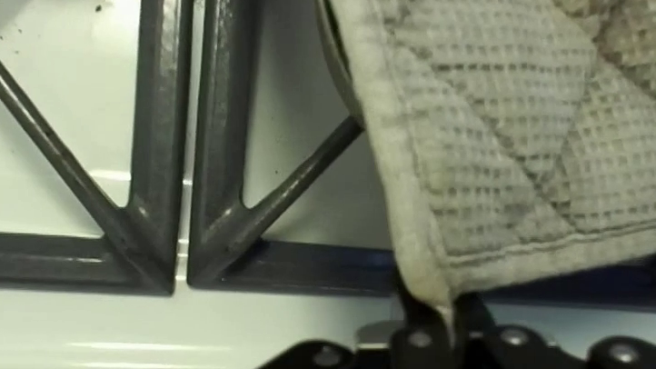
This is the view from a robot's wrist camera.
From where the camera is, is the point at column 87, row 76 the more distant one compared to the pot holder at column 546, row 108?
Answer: Yes
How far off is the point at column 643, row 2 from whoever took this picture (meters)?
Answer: 0.183 m from the camera.
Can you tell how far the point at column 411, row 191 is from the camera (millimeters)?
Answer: The depth is 157 mm.
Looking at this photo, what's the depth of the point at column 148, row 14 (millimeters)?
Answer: It's 245 mm away.
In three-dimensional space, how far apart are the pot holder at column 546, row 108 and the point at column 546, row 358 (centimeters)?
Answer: 7.4 cm or so.
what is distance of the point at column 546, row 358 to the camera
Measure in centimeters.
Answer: Estimated at 12.0 cm.
